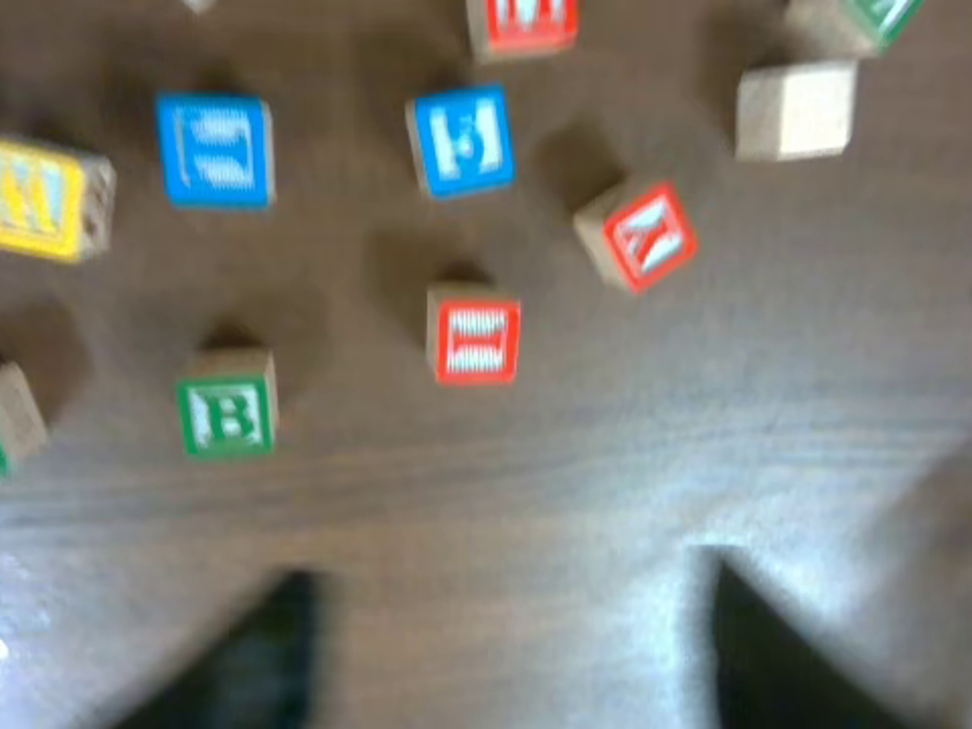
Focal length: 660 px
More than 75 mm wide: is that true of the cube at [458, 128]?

no

